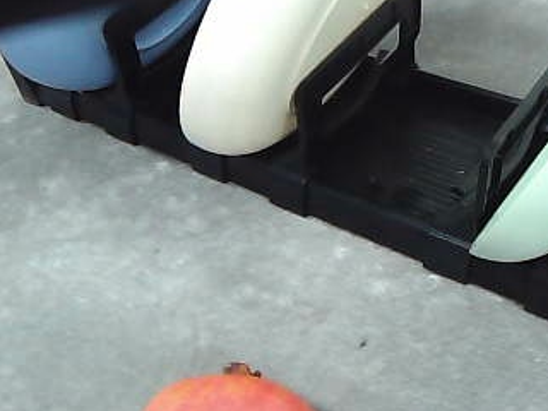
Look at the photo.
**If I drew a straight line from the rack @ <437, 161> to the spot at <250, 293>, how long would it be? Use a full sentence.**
distance from the rack @ <437, 161> to the spot at <250, 293> is roughly 12.3 centimeters

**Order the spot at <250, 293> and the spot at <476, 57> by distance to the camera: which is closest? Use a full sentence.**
Of the spot at <250, 293> and the spot at <476, 57>, the camera is closer to the spot at <250, 293>.

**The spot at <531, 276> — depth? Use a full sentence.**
The spot at <531, 276> appears at a camera distance of 32.5 centimeters.

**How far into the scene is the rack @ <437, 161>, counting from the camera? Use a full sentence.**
In camera coordinates, the rack @ <437, 161> has a depth of 40.8 centimeters.

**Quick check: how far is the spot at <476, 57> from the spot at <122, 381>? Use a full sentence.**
The spot at <476, 57> and the spot at <122, 381> are 28.7 centimeters apart.

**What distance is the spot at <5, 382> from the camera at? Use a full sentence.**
The estimated depth of the spot at <5, 382> from the camera is 35.5 centimeters.

